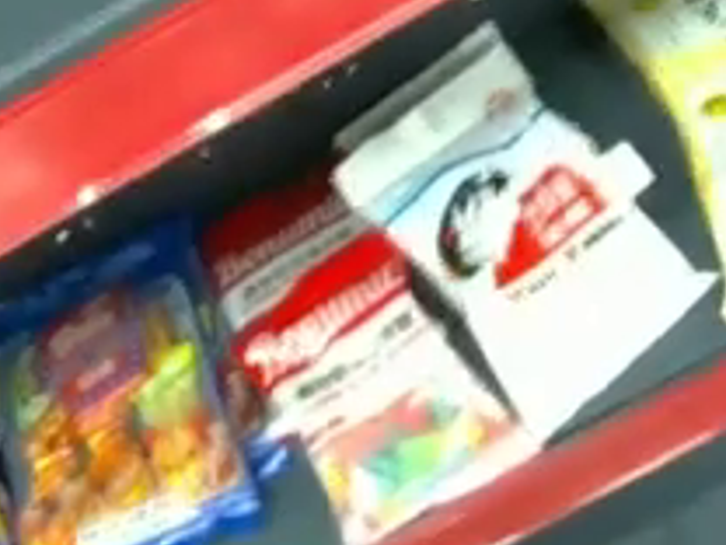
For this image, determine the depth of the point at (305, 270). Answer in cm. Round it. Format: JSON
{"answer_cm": 74}
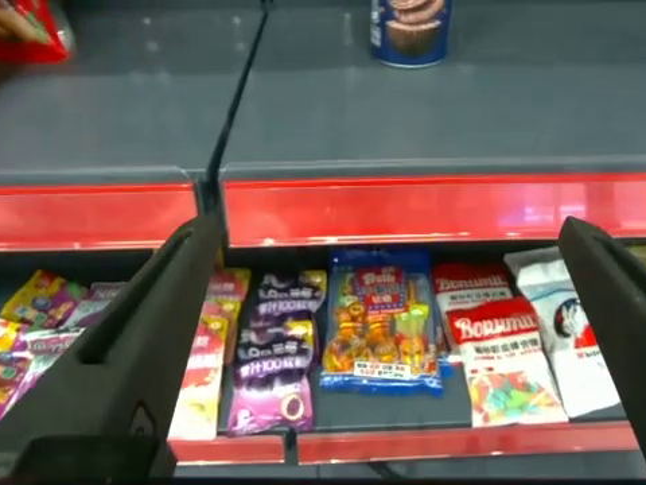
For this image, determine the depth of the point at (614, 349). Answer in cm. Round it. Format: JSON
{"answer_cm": 10}
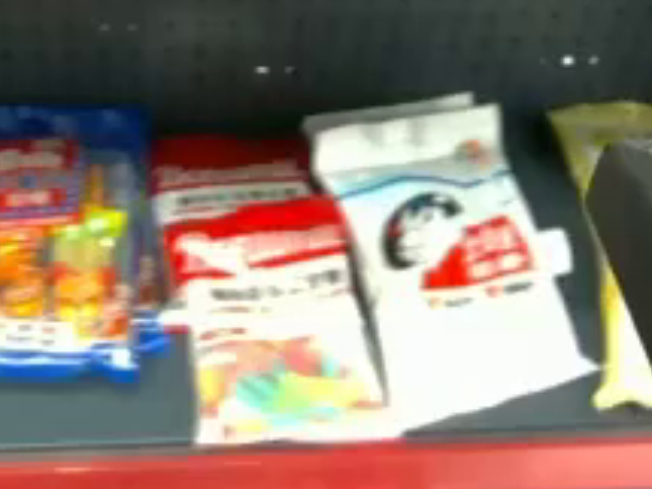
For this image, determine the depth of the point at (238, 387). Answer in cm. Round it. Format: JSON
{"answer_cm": 62}
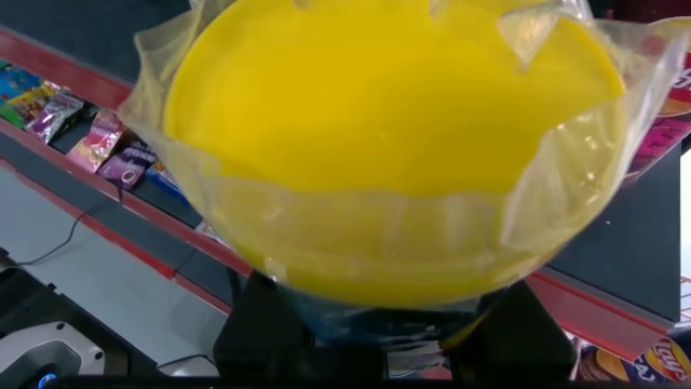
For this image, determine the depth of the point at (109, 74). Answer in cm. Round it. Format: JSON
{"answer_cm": 41}
